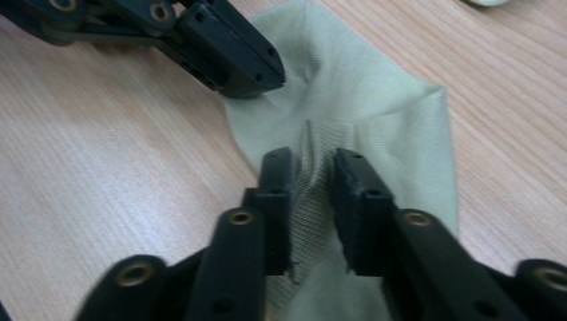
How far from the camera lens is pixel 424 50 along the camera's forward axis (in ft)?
0.450

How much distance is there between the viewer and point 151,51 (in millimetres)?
133

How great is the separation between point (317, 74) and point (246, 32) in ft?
0.097

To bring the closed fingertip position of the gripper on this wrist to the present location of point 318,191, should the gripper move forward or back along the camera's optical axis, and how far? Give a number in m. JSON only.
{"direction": "back", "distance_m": 0.018}

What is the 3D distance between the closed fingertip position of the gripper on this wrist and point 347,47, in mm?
57

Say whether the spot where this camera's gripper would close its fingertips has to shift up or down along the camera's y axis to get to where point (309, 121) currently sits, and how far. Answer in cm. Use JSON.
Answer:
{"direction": "up", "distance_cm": 2.3}

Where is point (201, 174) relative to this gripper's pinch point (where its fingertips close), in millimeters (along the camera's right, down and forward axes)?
(-42, -3, 5)

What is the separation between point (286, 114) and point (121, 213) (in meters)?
0.074

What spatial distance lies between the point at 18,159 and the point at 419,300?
14.9 centimetres

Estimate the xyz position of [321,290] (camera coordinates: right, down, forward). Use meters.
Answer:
(0.012, 0.039, 0.088)

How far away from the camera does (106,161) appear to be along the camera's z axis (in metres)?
0.118

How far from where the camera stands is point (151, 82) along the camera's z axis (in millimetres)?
128

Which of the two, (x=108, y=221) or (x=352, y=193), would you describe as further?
(x=108, y=221)

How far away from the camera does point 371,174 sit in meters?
0.081

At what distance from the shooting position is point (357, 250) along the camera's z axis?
7.3 centimetres

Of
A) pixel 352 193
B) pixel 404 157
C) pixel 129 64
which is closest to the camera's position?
pixel 352 193

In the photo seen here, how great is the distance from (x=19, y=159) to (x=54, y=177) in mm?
17

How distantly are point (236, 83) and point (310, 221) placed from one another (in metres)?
0.055

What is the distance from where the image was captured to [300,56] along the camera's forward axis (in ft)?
0.368

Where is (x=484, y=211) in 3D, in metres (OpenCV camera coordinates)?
(0.081, 0.020, 0.115)

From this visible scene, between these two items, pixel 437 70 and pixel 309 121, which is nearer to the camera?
pixel 309 121

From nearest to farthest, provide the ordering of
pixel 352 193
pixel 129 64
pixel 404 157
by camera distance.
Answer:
pixel 352 193
pixel 404 157
pixel 129 64

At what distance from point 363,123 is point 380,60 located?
0.108 ft

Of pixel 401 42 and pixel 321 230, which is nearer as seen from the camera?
pixel 321 230

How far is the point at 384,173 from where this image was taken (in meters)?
0.099

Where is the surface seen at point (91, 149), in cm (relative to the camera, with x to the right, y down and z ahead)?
(-7.9, -0.5, 11.9)

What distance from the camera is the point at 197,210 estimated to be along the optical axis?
0.371ft
